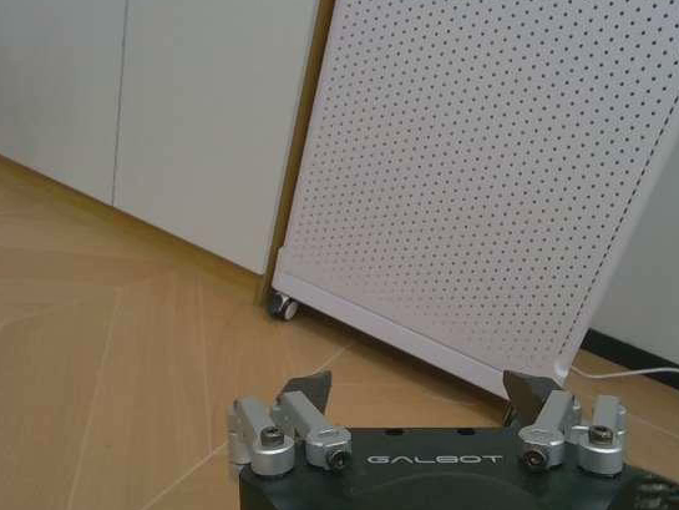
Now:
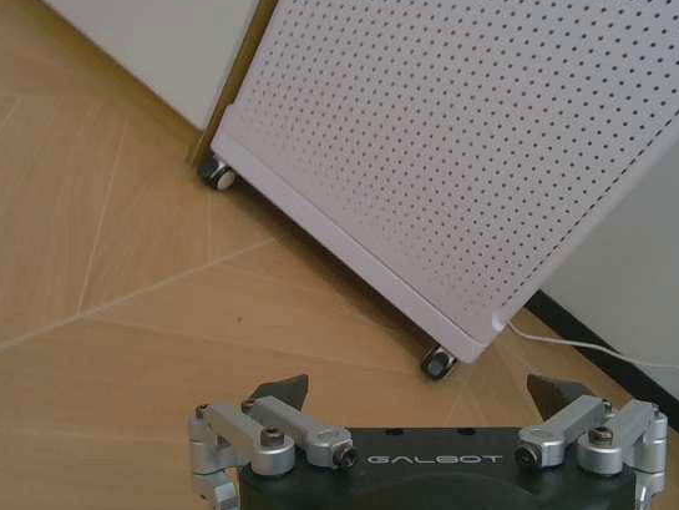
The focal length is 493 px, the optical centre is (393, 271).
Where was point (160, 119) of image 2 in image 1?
[224, 275]
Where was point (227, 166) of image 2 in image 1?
[289, 298]
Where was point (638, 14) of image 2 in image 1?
[590, 89]
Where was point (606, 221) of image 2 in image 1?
[632, 250]
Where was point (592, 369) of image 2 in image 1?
[670, 392]
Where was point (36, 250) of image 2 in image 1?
[165, 408]
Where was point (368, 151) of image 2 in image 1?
[405, 254]
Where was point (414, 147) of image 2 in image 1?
[442, 240]
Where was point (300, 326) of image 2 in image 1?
[388, 419]
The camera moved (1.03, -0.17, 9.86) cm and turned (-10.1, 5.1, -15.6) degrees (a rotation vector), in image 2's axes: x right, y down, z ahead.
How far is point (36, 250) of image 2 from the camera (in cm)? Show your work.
Match in image 1: (165, 408)
Lens distortion: small
Without the rotation = (165, 408) rotated by (10.1, -5.1, 15.6) degrees = (98, 250)
Shift in x = 98 - 36 = 62 px
Pixels from centre = 98 - 393 = -295 px
Depth = (focal length · move right - pixels from centre · move ahead) / shift = (493 · 1.03 - (-295) · 9.86) / 62 = (507.79 - (-2908.7)) / 62 = 3416.49 / 62 = 55.1 cm
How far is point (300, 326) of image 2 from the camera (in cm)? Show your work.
Match in image 1: (388, 419)
Lens distortion: small
Without the rotation = (388, 419) rotated by (10.1, -5.1, 15.6) degrees = (318, 318)
Shift in x = 318 - 300 = 18 px
Pixels from centre = 318 - 393 = -75 px
Depth = (focal length · move right - pixels from centre · move ahead) / shift = (493 · 1.03 - (-75) · 9.86) / 18 = (507.79 - (-739.5)) / 18 = 1247.29 / 18 = 69.3 cm
